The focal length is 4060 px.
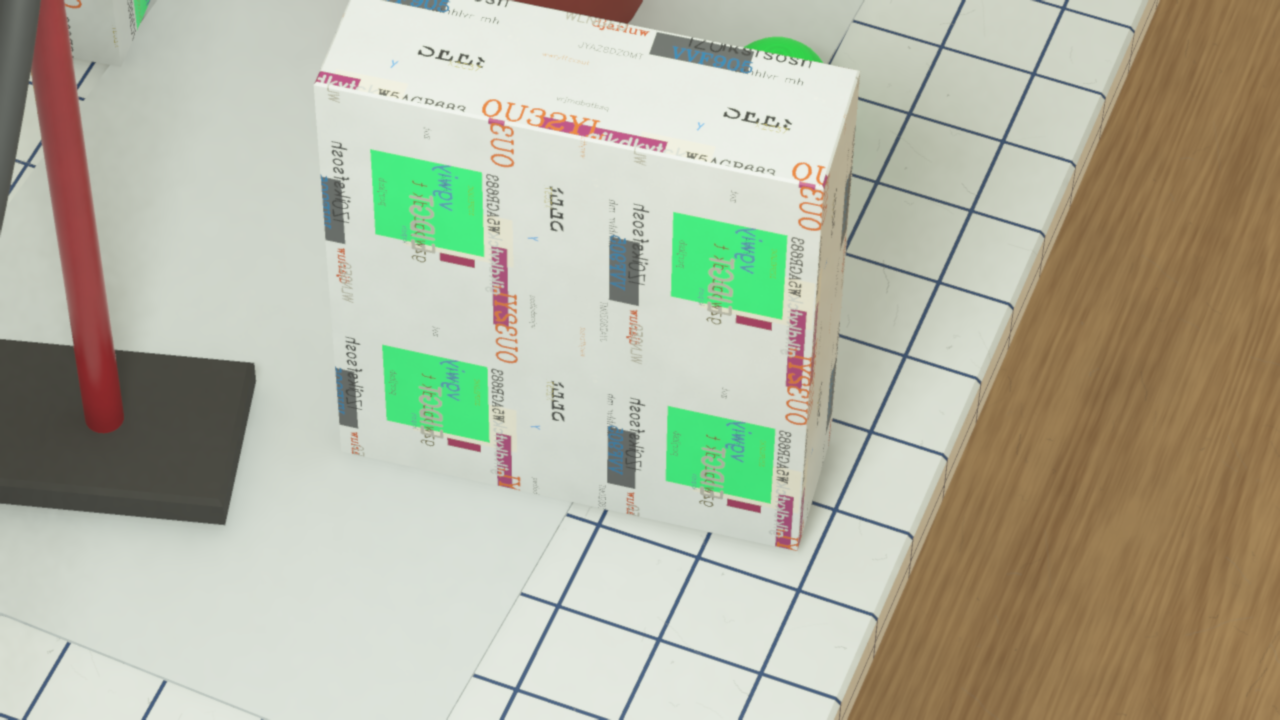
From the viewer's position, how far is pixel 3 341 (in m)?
1.49

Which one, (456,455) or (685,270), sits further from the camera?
(456,455)

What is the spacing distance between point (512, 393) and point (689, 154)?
15.5cm

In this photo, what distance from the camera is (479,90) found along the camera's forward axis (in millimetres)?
1323

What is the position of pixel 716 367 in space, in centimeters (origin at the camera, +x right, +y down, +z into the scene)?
(2.6, 0.3, 138.5)

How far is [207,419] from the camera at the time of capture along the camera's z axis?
1471mm

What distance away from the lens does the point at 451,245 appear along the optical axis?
53.97 inches

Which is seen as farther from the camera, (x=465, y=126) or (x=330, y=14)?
(x=330, y=14)

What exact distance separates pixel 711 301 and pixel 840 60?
27.4 cm

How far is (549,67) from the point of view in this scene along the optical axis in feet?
4.36

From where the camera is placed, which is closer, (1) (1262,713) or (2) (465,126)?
(2) (465,126)

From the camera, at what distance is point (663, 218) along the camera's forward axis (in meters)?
1.33

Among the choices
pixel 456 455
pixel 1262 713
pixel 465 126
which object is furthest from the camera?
pixel 1262 713

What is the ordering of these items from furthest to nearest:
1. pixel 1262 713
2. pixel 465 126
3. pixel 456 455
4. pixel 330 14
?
pixel 1262 713 → pixel 330 14 → pixel 456 455 → pixel 465 126

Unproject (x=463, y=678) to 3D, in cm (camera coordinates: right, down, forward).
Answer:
(-6.2, 11.1, 142.0)

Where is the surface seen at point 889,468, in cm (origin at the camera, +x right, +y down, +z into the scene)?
(9.1, 4.0, 148.2)

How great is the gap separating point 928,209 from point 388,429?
238 mm

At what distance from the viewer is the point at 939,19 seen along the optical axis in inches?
63.83

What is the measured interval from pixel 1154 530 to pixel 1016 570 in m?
0.09

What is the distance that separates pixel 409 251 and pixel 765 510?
0.539 feet

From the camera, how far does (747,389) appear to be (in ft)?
4.56

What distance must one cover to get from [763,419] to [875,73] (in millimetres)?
248

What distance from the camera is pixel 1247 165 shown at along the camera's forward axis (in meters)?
2.52
